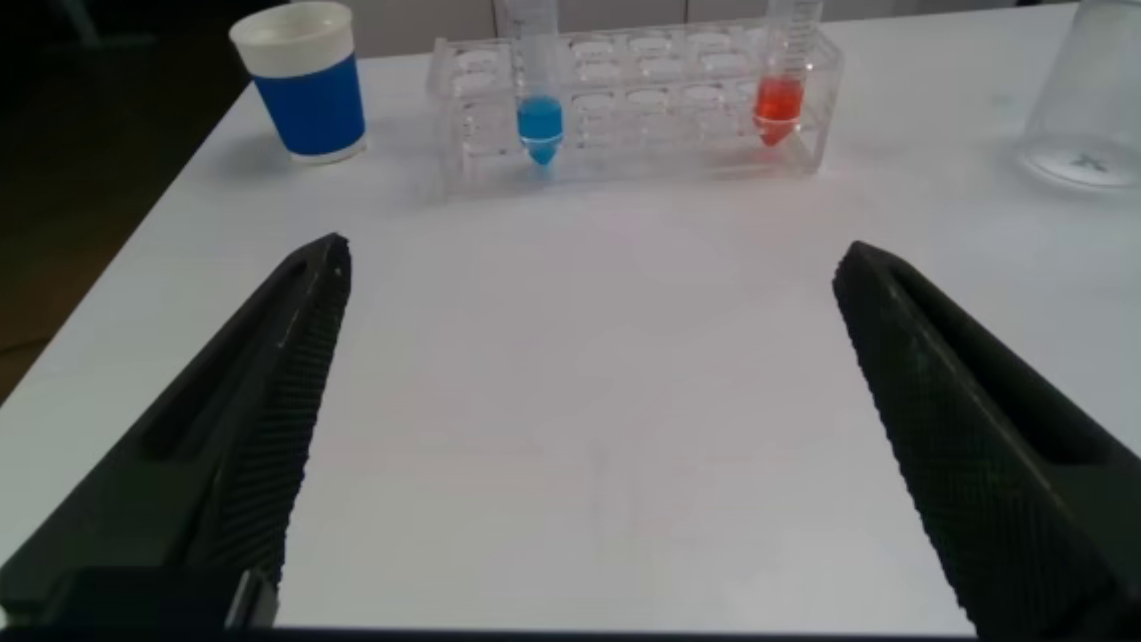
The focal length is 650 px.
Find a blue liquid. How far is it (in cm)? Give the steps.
Pixel: (540, 127)
Edge pixels: (540, 97), (540, 163)
Apparent span = 163 - 97 = 66 px
Real span ≈ 4.0 cm
Depth = focal length * real span / apparent span = 650 * 4.0 / 66 = 39.4 cm
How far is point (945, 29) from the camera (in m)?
0.553
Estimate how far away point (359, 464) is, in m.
0.269
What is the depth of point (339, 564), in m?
0.237
